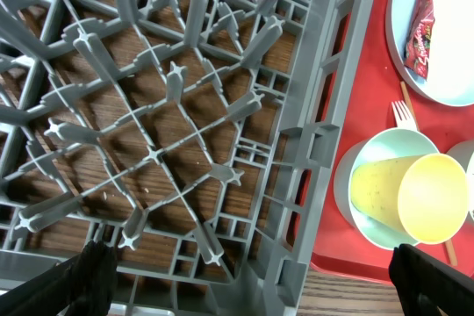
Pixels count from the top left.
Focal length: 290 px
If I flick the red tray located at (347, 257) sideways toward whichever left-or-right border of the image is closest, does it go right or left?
right
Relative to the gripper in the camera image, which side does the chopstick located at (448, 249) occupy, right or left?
right
